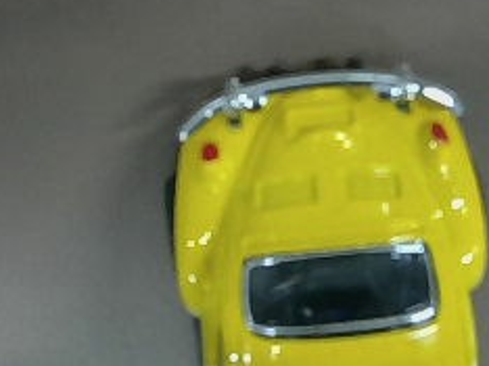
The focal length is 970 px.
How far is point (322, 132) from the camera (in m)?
0.14
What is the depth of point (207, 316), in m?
0.14
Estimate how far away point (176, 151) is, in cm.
15.3
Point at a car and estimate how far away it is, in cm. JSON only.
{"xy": [329, 203], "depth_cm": 13.4}
